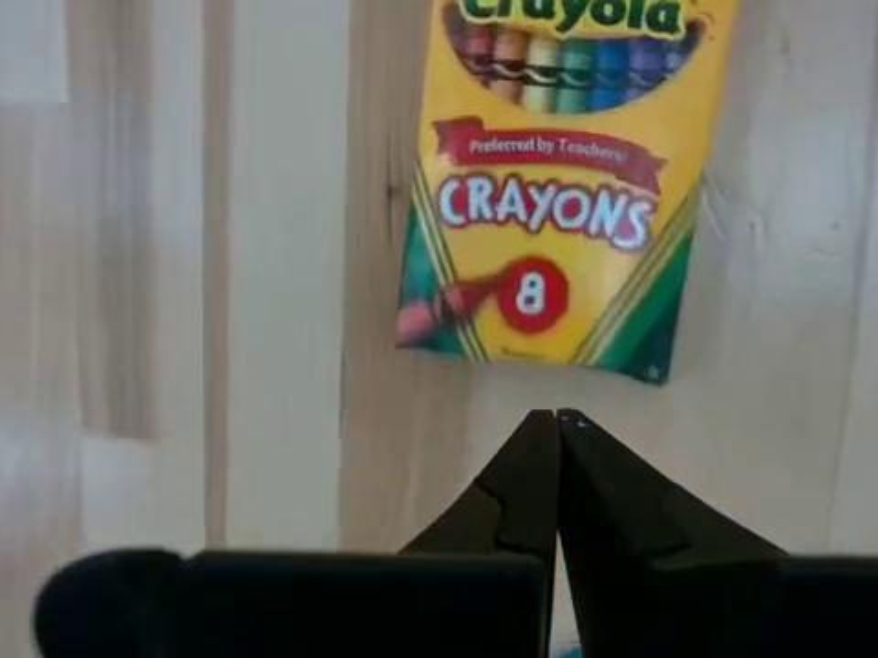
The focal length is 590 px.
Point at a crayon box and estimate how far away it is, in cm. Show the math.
Location: (542, 174)
Endpoints: (418, 152), (700, 192)
Apparent size = √((700 - 418)² + (192 - 152)²) = 285 px
Real size ≈ 6.8 cm
Distance from the camera = focal length · real size / apparent size = 590 · 6.8 / 285 = 14.1 cm
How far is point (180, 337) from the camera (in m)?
0.177
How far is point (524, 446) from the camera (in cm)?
8.6
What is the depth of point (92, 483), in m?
0.189
